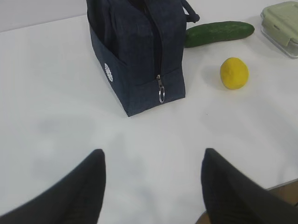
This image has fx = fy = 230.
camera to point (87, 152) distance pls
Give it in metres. 0.367 m, roughly.
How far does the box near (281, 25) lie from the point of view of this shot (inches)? Depth: 19.5 in.
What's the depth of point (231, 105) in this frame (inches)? Somewhere near 16.6 in.
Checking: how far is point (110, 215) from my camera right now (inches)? It's roughly 12.2 in from the lens.
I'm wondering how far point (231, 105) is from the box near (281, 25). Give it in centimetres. roughly 22.8 cm
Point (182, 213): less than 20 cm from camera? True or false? False
